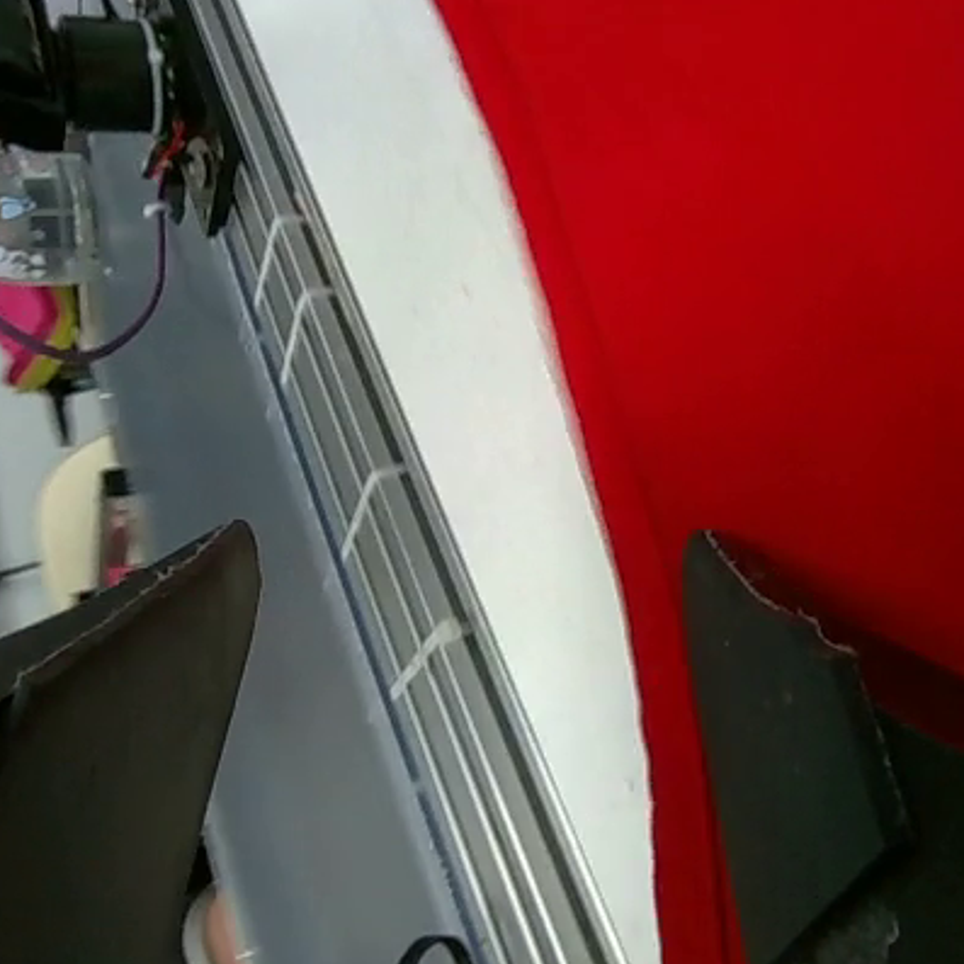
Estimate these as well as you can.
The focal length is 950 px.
how far forward must the claw go to be level with the red cloth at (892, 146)
Measure in meters. Leave out the unit. 0.042
Which way is the red cloth from the gripper, left or right? right
